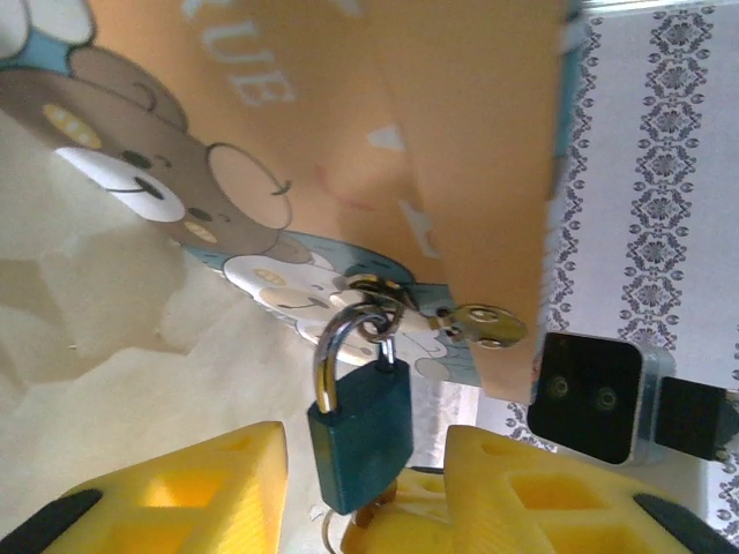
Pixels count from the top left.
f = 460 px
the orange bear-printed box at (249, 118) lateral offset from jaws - Left 14 mm
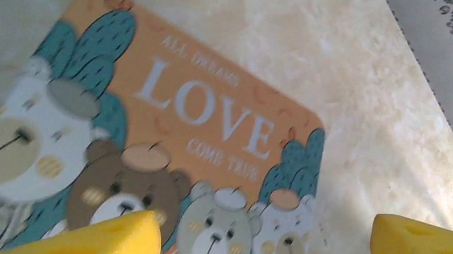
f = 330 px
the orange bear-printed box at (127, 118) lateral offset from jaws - Left 67 mm
